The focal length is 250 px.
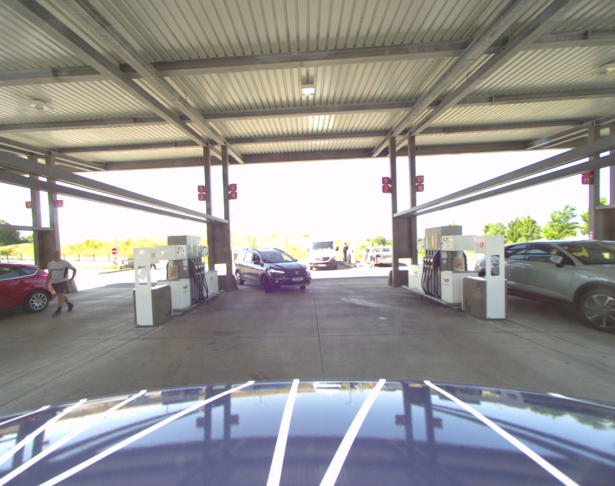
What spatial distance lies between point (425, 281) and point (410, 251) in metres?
2.63

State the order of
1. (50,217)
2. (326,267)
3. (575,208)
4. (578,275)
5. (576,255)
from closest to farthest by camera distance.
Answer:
(578,275), (576,255), (50,217), (326,267), (575,208)

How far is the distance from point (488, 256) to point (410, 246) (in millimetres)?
4747

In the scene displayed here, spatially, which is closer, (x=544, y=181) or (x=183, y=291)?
(x=544, y=181)

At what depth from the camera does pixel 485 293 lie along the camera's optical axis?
194 inches

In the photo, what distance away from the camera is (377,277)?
1368cm

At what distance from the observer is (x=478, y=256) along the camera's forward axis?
17.0 feet

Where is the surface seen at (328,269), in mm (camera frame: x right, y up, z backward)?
(1488, -2037, -19366)

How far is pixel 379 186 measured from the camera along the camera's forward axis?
9587 mm

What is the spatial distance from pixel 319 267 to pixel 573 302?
44.1ft

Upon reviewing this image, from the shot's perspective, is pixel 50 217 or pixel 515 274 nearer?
pixel 515 274

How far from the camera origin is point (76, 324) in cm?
602

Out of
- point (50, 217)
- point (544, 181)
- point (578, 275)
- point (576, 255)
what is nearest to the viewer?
point (544, 181)

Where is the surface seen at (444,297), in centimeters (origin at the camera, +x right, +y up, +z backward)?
(328, -133, -626)

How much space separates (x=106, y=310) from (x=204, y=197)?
16.0 ft

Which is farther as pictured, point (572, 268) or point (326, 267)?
point (326, 267)

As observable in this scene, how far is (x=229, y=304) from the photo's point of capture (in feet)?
26.1

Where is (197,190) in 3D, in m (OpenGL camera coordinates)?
(-4.23, 1.97, -9.58)

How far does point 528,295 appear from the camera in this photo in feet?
18.7

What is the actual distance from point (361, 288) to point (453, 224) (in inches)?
1249

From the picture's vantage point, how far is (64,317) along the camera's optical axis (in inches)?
266

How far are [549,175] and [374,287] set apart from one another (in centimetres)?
771

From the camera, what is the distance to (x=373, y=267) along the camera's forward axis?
61.0ft
